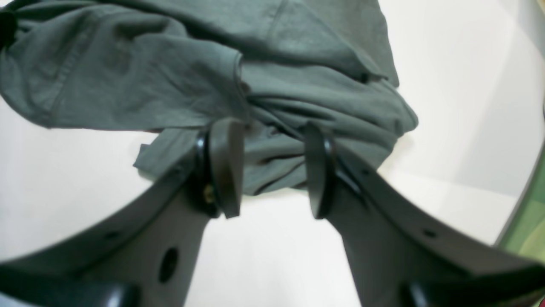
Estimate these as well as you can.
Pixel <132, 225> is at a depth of 58 millimeters.
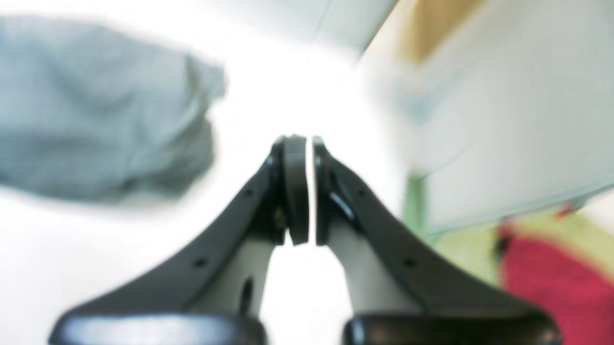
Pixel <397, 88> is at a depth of 543 millimeters.
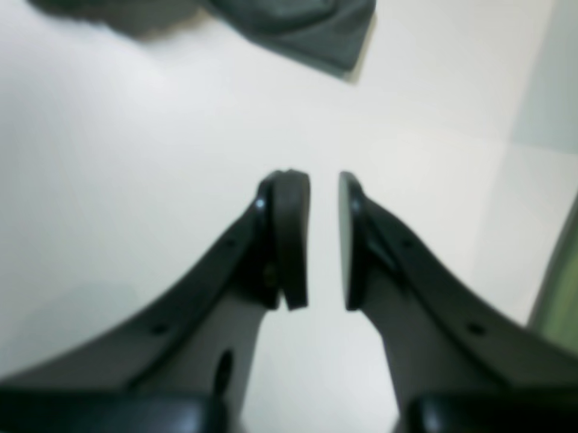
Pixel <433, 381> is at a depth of 61 millimeters.
